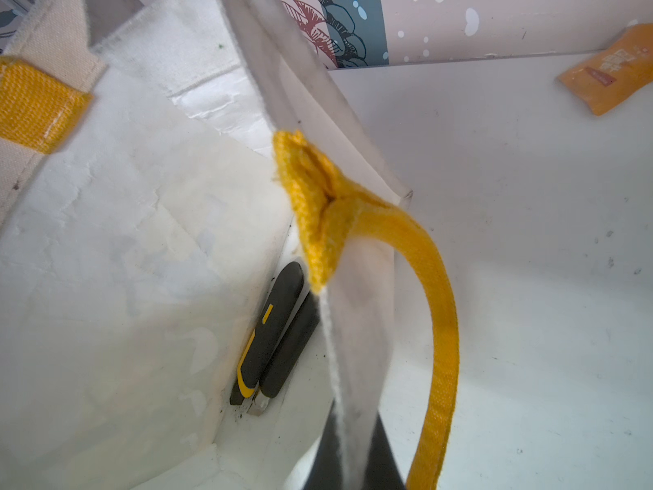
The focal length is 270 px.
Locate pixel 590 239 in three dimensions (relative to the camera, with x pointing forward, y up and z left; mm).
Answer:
(226, 5, -238)

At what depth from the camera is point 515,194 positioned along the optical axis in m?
0.263

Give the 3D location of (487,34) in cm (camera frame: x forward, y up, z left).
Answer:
(33.9, 25.7, -21.1)

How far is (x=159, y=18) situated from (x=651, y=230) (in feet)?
1.188

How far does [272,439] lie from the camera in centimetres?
28.5

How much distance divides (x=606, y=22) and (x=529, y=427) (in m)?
0.411

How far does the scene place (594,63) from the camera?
0.259 meters

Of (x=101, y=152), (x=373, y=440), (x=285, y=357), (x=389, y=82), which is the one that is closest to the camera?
(x=373, y=440)

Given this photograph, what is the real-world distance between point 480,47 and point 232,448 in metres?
0.545

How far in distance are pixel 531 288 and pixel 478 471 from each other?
14.9 centimetres

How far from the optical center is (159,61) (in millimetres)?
126

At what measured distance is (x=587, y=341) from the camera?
0.208 meters

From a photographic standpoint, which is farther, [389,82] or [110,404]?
[389,82]

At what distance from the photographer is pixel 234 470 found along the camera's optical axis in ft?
0.951

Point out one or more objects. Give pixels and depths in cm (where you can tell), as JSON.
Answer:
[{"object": "orange packet", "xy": [623, 67], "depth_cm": 24.4}, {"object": "yellow handle", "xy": [436, 322]}]

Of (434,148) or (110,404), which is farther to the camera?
(434,148)

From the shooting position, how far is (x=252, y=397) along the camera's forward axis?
0.299m

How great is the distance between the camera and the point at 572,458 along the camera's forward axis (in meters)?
0.192
